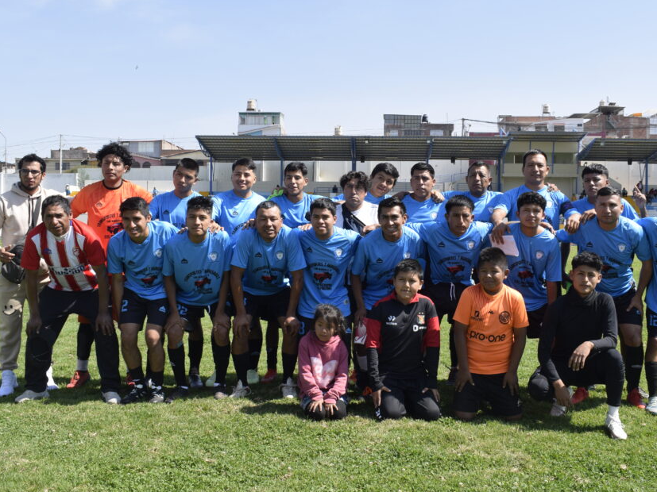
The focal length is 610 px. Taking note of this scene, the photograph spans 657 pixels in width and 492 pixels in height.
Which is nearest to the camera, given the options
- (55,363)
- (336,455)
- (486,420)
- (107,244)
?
(336,455)

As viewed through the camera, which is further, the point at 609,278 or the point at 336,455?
the point at 609,278

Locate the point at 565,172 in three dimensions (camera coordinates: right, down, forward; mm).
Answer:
(16764, -5204, 42787)

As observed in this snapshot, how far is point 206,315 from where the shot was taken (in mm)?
9989

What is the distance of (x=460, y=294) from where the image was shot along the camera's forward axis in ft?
18.6

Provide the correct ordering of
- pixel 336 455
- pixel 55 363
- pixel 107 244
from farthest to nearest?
pixel 55 363
pixel 107 244
pixel 336 455

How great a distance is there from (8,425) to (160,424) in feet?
3.71

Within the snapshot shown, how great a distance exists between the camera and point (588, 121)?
59.8m

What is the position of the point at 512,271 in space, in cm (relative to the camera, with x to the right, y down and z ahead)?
(166, 23, 547)

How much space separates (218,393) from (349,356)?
3.91 feet

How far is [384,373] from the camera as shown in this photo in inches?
200

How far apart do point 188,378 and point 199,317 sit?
680mm

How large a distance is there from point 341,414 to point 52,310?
2766mm

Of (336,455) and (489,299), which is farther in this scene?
(489,299)

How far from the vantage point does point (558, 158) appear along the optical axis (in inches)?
1720

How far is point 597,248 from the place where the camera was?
5332mm

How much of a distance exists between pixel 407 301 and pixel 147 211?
244 centimetres

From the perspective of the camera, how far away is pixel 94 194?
6.11 meters

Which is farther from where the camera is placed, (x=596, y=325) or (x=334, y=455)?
(x=596, y=325)

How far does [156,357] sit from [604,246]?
4025 mm

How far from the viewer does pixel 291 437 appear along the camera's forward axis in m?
4.35

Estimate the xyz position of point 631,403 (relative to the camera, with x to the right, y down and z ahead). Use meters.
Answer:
(2.57, 1.33, 5.13)

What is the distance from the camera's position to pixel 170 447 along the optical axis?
417cm
